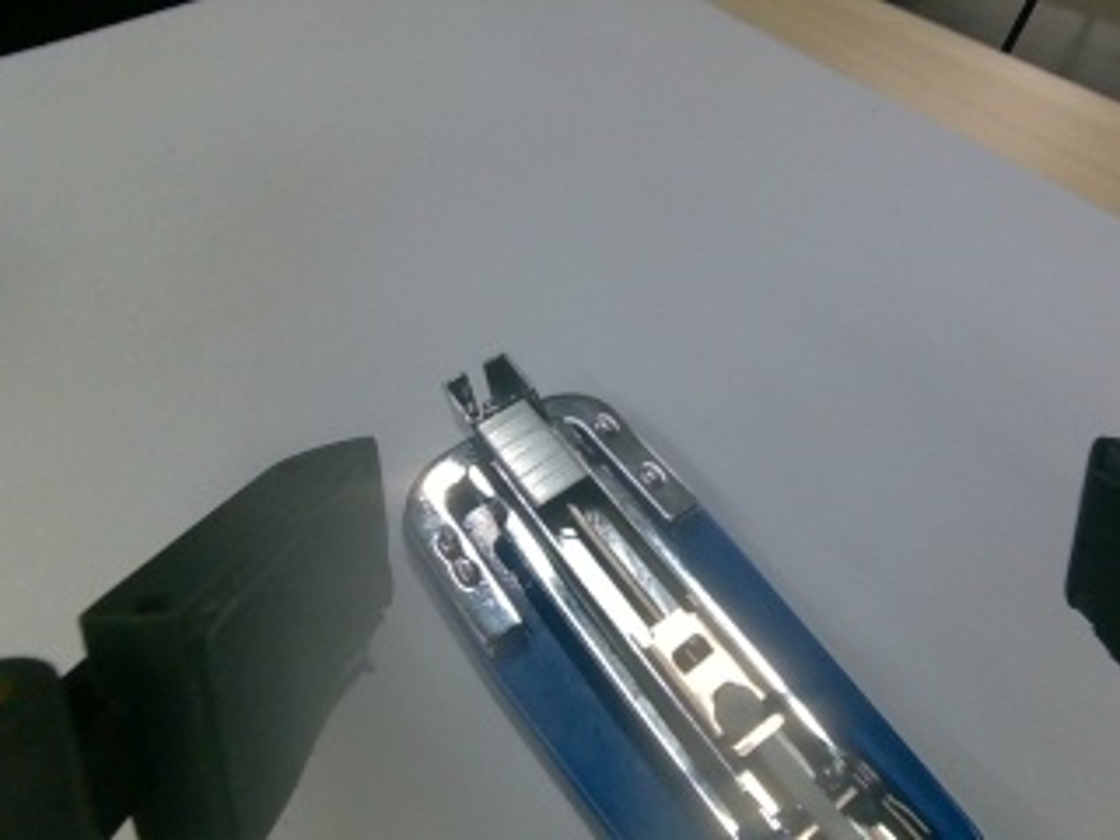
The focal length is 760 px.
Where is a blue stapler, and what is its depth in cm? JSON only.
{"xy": [694, 715], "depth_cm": 12.1}
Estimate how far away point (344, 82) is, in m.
0.311
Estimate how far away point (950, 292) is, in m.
0.221
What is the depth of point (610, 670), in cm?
13.4
